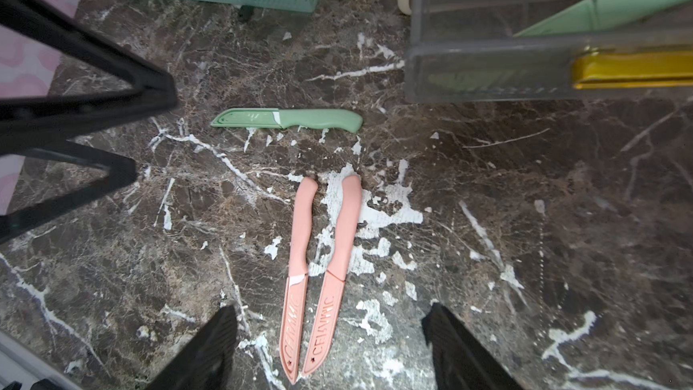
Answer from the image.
in-plane offset from the gripper's centerline to the mint-green knife @ (235, 117): 10.7 cm left and 0.3 cm up
depth to the mint-green knife @ (235, 117): 29.9 cm
